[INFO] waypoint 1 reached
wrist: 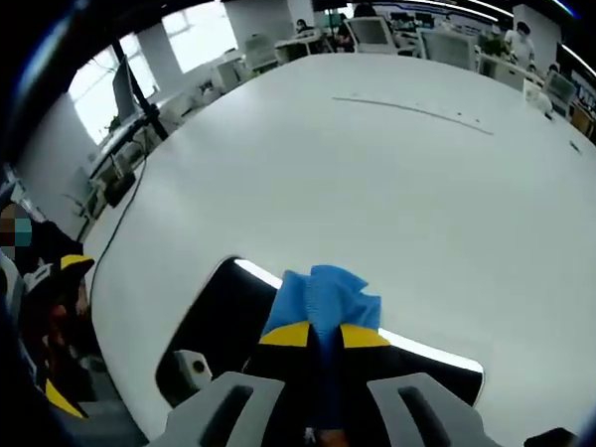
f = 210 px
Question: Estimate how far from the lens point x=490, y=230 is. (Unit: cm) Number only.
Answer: 12.9

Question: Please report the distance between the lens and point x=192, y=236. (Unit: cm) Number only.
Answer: 21.5

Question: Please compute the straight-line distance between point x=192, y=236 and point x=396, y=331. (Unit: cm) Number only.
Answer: 21.8

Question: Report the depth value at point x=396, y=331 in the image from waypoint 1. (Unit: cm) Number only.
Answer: 11.3

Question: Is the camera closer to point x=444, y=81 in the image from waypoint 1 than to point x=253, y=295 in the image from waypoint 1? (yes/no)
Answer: no

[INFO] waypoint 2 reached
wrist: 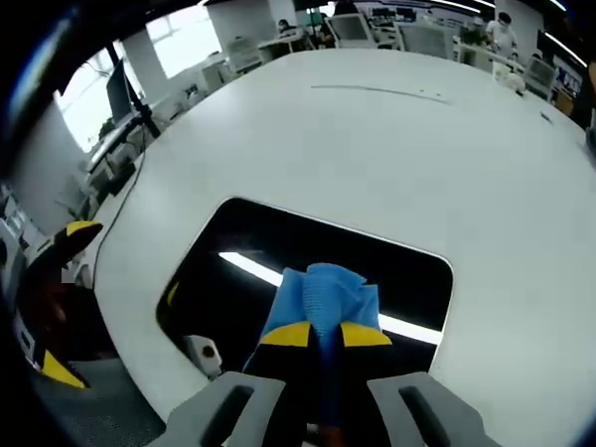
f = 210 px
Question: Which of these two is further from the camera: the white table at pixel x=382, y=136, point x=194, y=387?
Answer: white table at pixel x=382, y=136

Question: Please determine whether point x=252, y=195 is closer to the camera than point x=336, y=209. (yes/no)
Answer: no

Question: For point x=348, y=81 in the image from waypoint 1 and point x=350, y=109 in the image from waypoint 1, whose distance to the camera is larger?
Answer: point x=348, y=81 in the image from waypoint 1

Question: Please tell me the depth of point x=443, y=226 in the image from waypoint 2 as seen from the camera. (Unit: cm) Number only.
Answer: 14.5

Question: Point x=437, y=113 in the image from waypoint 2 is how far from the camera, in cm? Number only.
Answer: 24.5

